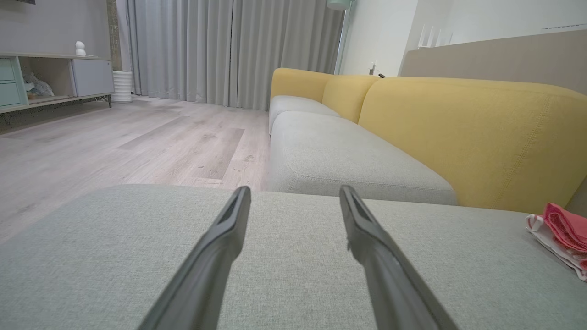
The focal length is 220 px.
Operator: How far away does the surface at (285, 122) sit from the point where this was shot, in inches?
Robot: 46.1 in.
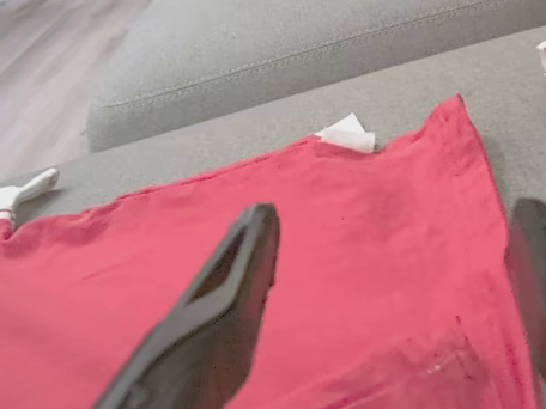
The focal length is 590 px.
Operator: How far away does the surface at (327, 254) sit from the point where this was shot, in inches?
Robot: 9.2 in.
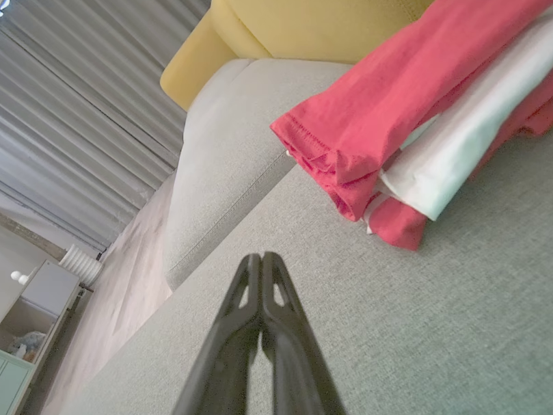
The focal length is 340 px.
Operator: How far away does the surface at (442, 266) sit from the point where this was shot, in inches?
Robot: 6.7 in.
